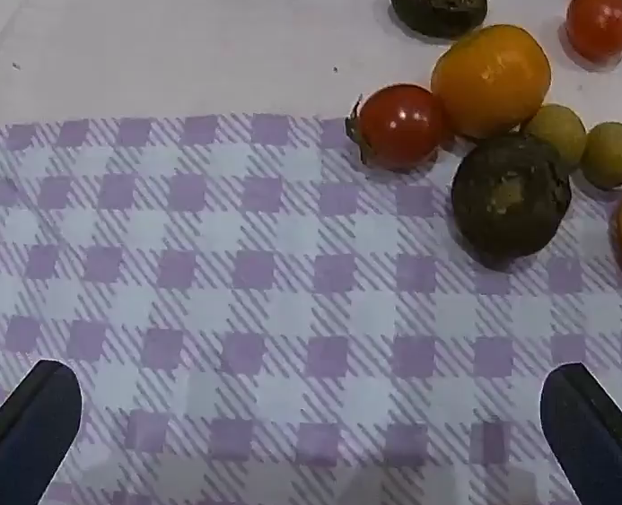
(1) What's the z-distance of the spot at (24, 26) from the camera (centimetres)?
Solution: 22.3 centimetres, roughly.
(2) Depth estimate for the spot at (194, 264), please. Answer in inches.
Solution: Depth: 6.9 inches.
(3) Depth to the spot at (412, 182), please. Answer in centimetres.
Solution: I'd estimate 18.4 centimetres.
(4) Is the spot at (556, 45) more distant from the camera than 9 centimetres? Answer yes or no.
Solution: Yes.
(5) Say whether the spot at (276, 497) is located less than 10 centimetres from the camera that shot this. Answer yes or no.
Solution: No.
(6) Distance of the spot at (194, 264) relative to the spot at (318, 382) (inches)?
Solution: That's roughly 2.2 inches.
